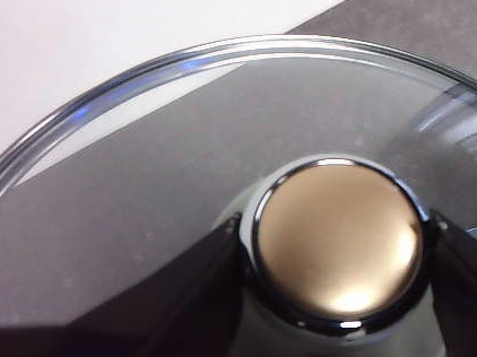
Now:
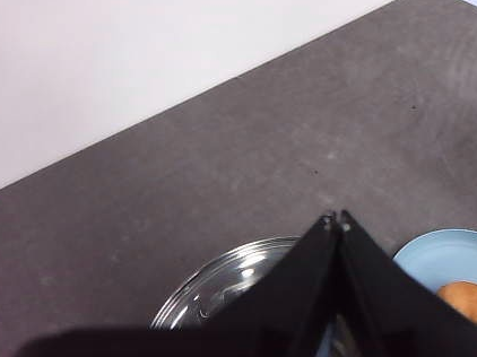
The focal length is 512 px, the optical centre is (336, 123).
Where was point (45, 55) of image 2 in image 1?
[53, 42]
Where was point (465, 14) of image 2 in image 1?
out of view
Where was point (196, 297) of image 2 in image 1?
hidden
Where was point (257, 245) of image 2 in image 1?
hidden
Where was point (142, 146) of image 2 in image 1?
[160, 132]
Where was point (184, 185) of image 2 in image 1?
[207, 176]
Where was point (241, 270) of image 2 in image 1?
hidden
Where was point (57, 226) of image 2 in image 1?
[77, 222]
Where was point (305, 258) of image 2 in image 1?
on the gripper
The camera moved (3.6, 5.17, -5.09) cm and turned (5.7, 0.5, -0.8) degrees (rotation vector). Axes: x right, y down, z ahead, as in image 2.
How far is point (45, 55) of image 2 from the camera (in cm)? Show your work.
Match in image 1: (53, 42)
Lens distortion: small
With the camera's turn undone = (53, 42) rotated by (-5.7, -0.5, 0.8) degrees = (51, 89)
Disparity in y = 89 - 55 = 34 px
Pixels from centre = 89 - 123 = -34 px
Depth = (focal length * move down - pixels from centre * move ahead) / disparity = (512 * 5.17 - (-34) * (-5.09)) / 34 = (2647.04 - 173.06) / 34 = 2473.98 / 34 = 72.8 cm
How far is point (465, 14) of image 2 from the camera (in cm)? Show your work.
Match in image 1: out of view, so can't triangulate
Depth by eye ~ 116.1 cm
